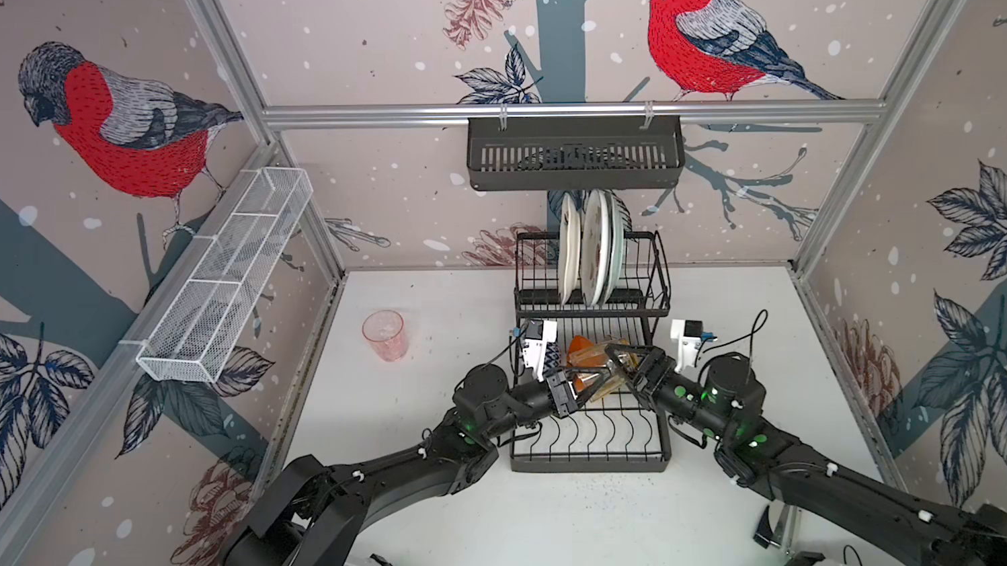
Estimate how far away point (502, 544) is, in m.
0.819
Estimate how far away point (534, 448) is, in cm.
90.7
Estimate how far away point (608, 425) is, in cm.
94.2
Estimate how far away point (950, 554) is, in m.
0.424
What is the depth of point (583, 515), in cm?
85.1
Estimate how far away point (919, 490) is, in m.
0.898
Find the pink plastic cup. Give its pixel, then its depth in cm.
(387, 331), 102.1 cm
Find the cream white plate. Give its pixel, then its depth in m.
(569, 227), 0.762 m
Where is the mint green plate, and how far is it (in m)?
(608, 219), 0.768 m
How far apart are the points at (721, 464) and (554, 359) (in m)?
0.380
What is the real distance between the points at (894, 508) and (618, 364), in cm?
35.6
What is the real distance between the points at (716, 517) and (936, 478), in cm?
38.6
